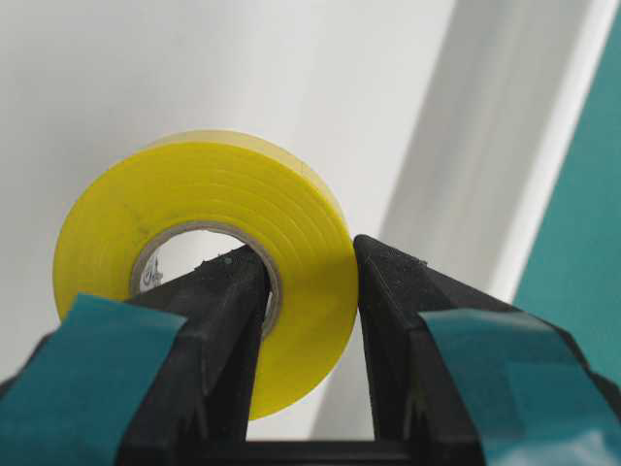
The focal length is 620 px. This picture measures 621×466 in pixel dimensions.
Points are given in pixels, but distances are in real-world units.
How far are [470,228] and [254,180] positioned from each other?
10.5 cm

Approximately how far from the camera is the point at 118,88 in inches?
8.65

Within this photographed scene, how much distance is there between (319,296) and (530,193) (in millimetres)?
86

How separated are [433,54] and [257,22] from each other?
0.063 meters

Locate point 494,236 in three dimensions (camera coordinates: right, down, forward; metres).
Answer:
(0.063, 0.002, 0.199)

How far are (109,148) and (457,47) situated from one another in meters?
0.130

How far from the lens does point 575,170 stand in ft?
0.726

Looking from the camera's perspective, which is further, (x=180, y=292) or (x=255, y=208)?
(x=255, y=208)

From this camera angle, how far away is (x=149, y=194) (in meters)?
0.134

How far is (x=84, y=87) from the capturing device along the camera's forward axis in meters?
0.219

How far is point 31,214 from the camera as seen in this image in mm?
226

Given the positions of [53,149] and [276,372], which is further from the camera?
[53,149]

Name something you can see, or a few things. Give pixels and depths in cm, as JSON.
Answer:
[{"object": "tape", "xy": [244, 185], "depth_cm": 13.4}, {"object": "case floor", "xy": [147, 79], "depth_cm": 21.9}]

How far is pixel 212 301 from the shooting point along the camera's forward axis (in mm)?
101

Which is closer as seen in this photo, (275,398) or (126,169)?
(126,169)

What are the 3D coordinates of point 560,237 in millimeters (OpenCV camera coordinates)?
(95, 3, 225)

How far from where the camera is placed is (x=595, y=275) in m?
0.226

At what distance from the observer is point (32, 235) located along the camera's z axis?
0.744ft
